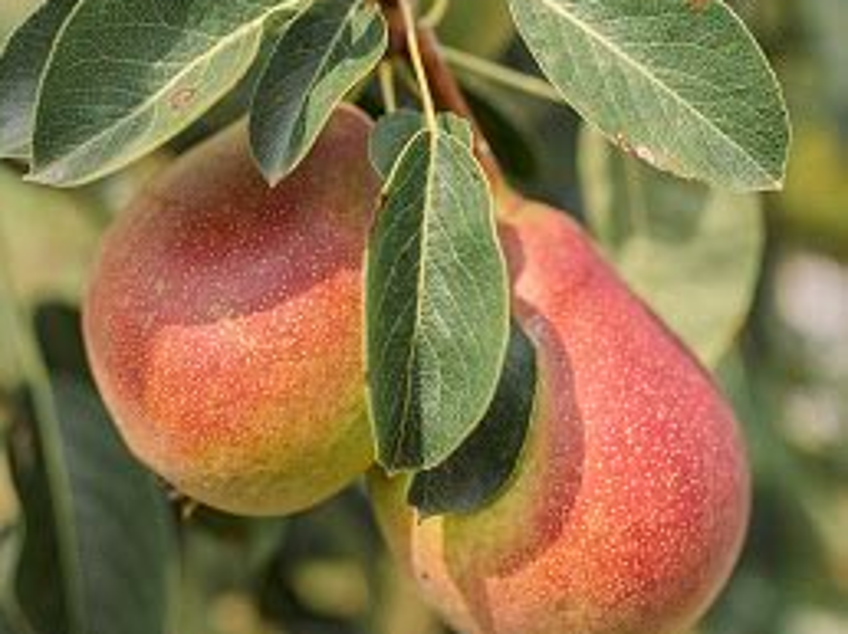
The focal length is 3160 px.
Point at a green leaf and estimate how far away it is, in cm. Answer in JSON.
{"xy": [93, 579], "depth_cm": 68.4}
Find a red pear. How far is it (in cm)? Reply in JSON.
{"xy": [589, 481], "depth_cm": 55.5}
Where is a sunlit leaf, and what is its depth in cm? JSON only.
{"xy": [432, 303], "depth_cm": 53.1}
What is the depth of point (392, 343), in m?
0.53
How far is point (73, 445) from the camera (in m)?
0.70
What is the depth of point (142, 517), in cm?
68.5
